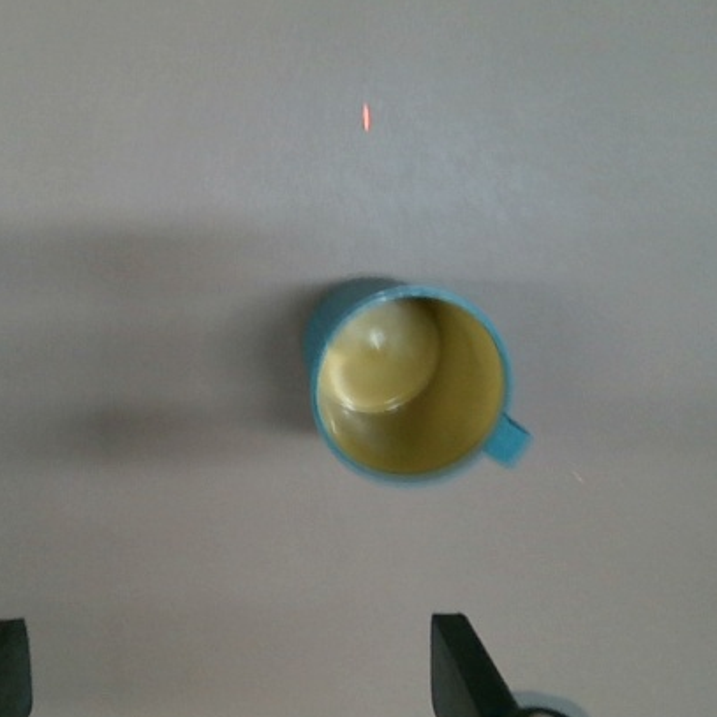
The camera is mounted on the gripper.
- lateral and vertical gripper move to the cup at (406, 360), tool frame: right 0.083 m, then up 0.046 m
